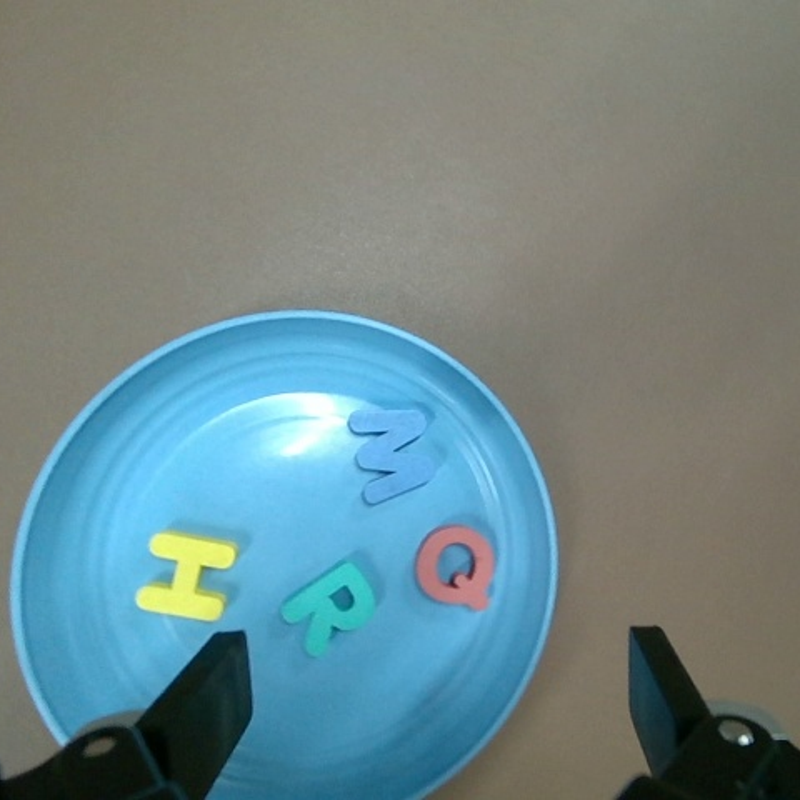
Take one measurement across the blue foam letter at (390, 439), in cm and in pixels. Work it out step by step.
Real size ≈ 3.5 cm
Edge pixels: (384, 410), (401, 491)
Apparent size = √((401 − 384)² + (491 − 410)²) = 83 px
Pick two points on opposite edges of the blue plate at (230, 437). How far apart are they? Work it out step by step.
Real size ≈ 19.6 cm
Edge pixels: (15, 555), (555, 555)
Apparent size = 555 − 15 = 540 px
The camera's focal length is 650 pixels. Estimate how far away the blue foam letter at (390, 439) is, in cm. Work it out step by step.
Distance = focal length × real size / apparent size = 650 × 3.5 / 83 = 27.4 cm
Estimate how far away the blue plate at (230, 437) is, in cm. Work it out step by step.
Distance = focal length × real size / apparent size = 650 × 19.6 / 540 = 23.6 cm
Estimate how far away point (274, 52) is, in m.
0.273
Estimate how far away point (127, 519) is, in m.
0.246
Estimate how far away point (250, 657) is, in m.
0.255
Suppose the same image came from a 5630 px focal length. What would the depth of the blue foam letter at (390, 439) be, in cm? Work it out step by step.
Distance = focal length × real size / apparent size = 5630 × 3.5 / 83 = 237.4 cm
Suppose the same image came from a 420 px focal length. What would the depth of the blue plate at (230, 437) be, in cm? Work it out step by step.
Distance = focal length × real size / apparent size = 420 × 19.6 / 540 = 15.2 cm
